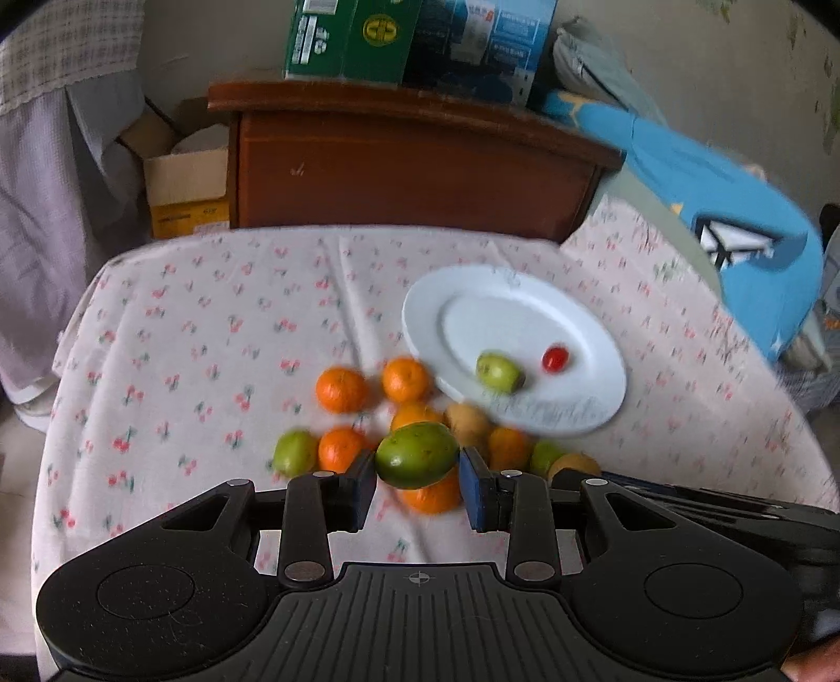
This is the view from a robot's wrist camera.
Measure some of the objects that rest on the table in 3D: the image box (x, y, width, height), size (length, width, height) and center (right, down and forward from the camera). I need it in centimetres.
- orange fruit: [315, 367, 53, 46], [3.1, 2.3, 2.1], [-4.9, 3.3, 23.9] cm

